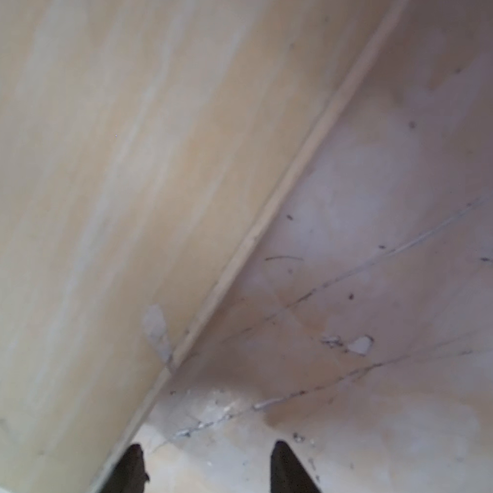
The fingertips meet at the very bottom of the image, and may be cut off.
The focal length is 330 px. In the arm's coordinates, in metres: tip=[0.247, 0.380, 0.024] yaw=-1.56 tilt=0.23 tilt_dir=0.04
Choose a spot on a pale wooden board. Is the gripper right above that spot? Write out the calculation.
Pale wooden board: at (11, 165)
Where the gripper would land: (204, 431)
Gap right in the image ≈ -0.052 m
Gap up in the image ≈ 0.079 m
Image right, in the arm's axes = (cos(yaw), sin(yaw)) = (cos(-1.56), sin(-1.56)) = (0.011, -1.000)
Image up, in the arm's axes = (-sin(yaw), cos(yaw)) = (1.000, 0.011)
Move = gap right * image right + gap up * image up = -0.052 * (0.011, -1.000) + 0.079 * (1.000, 0.011) = (0.078, 0.053) m
New position = tip + move = (0.247, 0.380) + (0.078, 0.053) = (0.325, 0.433) m
Length of the move = sqrt(0.078^2 + 0.053^2) = 0.094 m
Lined up (within 0.02 m)? 0.094 >= 0.02, so no
